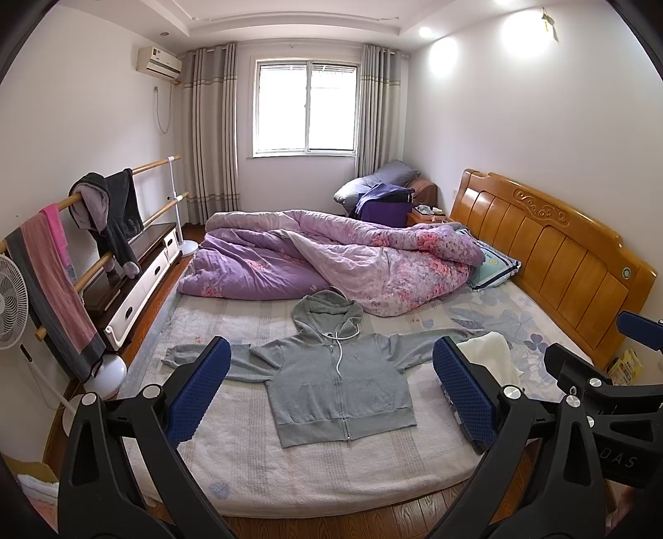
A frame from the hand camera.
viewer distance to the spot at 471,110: 65 in
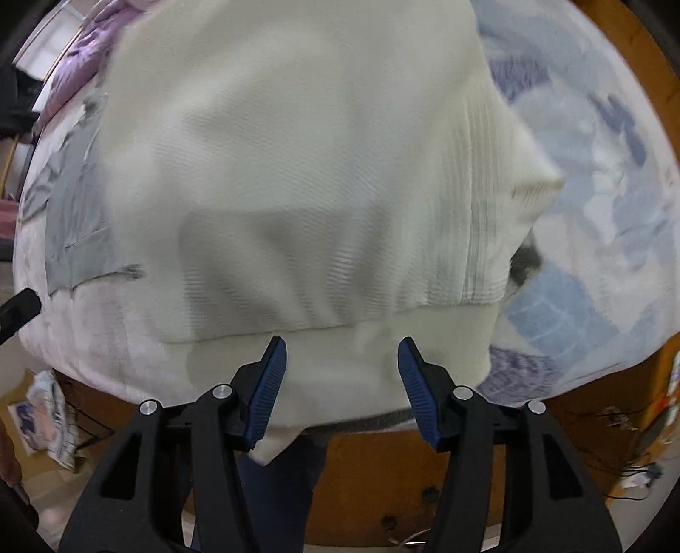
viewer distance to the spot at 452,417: 3 in
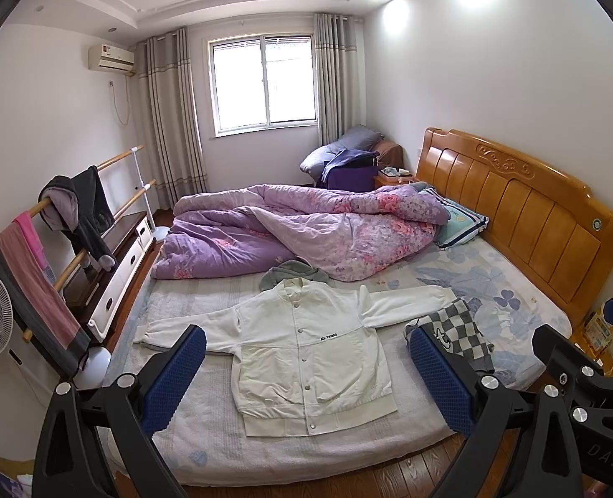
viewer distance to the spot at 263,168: 128 in
